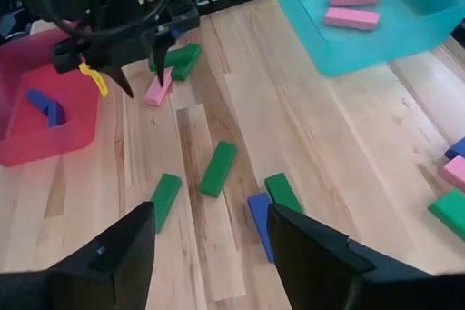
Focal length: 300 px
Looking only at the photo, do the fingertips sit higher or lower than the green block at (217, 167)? lower
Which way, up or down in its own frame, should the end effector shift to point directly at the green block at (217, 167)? down
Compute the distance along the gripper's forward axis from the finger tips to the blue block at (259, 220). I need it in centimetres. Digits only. 19
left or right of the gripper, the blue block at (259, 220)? right
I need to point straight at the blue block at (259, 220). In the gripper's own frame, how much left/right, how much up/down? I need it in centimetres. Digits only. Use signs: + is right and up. (6, -12)
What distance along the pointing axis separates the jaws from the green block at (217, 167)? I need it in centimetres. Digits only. 26
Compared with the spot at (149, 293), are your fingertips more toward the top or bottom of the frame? top
